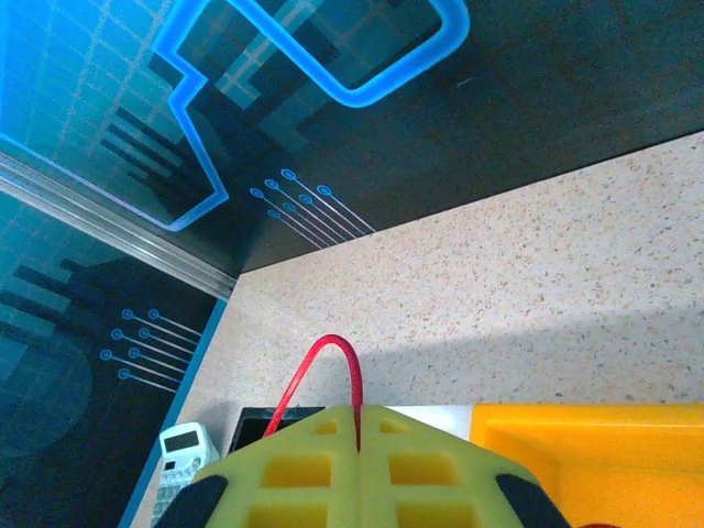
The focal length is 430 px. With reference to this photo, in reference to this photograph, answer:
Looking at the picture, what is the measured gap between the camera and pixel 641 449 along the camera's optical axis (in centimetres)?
18.1

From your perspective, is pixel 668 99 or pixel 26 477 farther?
pixel 26 477

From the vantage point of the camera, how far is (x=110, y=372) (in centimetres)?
70.9

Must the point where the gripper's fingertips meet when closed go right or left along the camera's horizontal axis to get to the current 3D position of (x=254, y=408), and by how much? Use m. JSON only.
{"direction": "left", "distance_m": 0.088}

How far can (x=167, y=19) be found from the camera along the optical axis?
13.33 inches

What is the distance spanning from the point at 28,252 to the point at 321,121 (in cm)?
56.1

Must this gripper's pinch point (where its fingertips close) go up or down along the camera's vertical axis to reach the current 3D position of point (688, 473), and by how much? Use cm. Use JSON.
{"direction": "down", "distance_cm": 6.1}

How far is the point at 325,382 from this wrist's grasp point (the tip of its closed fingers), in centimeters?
37.1

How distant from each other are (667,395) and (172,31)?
0.427m

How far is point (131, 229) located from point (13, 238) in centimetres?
16.4

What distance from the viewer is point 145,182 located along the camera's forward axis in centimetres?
59.2

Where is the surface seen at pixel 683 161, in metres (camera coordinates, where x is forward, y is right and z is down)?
(0.283, 0.219, -0.071)

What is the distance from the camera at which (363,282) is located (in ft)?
1.612

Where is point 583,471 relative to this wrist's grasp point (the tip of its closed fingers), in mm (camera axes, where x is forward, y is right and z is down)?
(139, 124, 76)

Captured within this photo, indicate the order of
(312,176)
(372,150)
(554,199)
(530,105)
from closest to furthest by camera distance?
(530,105)
(554,199)
(372,150)
(312,176)

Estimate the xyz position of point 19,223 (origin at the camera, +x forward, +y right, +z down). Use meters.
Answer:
(0.660, -0.518, -0.069)

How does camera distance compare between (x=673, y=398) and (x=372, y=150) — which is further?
(x=372, y=150)

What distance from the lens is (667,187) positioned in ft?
0.928

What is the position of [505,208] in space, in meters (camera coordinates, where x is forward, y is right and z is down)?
(0.383, 0.135, -0.053)

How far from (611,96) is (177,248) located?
0.701 m

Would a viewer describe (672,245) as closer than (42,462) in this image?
Yes

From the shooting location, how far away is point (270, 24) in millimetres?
315

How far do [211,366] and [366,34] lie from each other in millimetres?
560

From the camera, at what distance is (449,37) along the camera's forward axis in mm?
282

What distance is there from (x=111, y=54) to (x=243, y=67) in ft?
0.452

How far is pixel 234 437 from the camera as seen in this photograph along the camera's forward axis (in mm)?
374

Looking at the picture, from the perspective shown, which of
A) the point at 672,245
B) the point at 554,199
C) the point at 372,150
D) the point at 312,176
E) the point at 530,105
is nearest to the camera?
the point at 672,245
